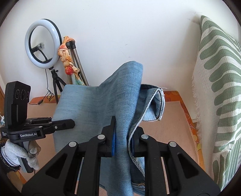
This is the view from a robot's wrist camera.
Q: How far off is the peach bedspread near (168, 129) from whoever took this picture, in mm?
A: around 282 millimetres
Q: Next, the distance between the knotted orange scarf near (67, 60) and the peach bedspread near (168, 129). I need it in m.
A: around 0.440 metres
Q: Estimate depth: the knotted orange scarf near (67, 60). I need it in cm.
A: around 28.2 centimetres
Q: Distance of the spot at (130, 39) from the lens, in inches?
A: around 12.2 inches
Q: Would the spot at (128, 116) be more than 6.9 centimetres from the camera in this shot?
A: yes
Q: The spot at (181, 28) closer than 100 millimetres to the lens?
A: no
